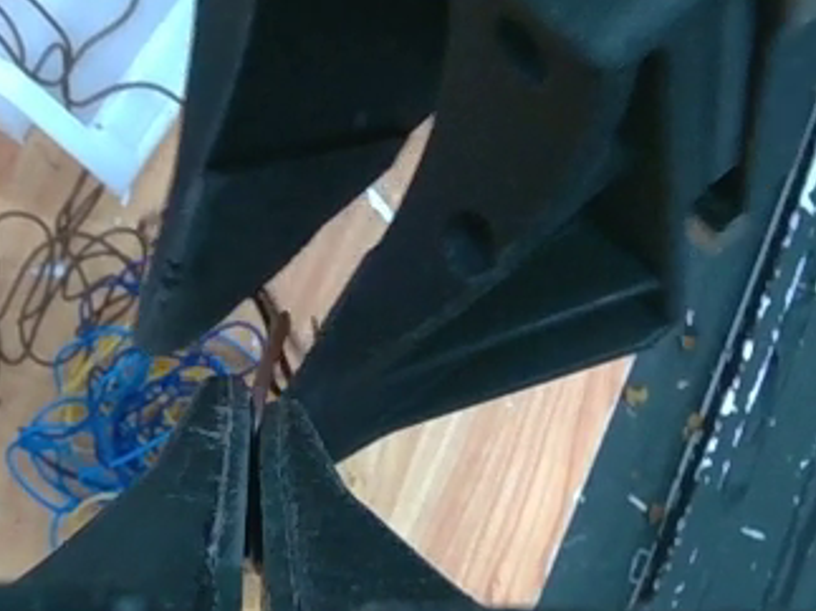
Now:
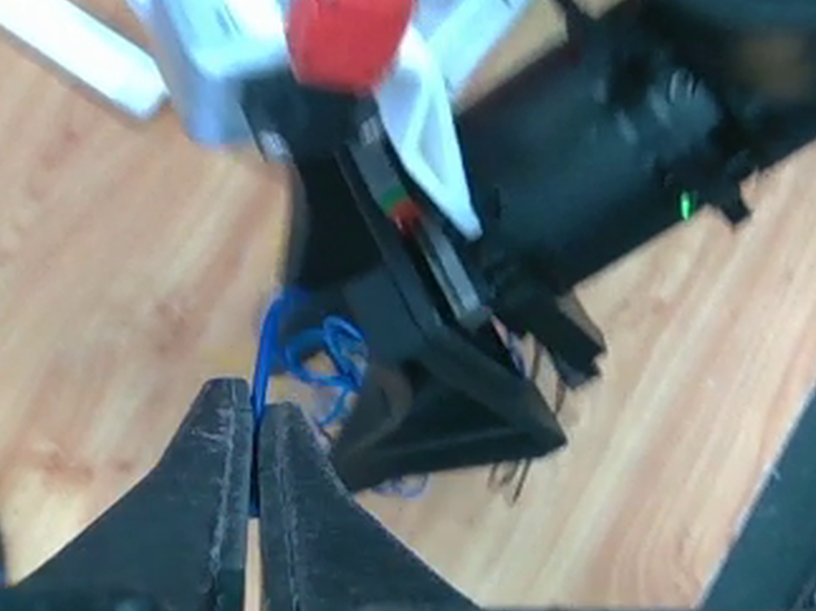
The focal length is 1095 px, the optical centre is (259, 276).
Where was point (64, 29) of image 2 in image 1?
out of view
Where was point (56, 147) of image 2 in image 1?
out of view
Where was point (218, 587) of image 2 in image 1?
on the gripper
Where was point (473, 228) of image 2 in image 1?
moved
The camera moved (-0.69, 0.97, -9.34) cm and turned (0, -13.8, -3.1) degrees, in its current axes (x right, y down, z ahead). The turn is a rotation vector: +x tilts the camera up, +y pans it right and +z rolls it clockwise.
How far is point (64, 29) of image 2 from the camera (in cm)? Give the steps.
Same point in image 1: out of view, so can't triangulate
Estimated depth ≈ 56.4 cm
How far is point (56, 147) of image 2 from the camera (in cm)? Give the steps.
Same point in image 1: out of view, so can't triangulate
Estimated depth ≈ 57.6 cm
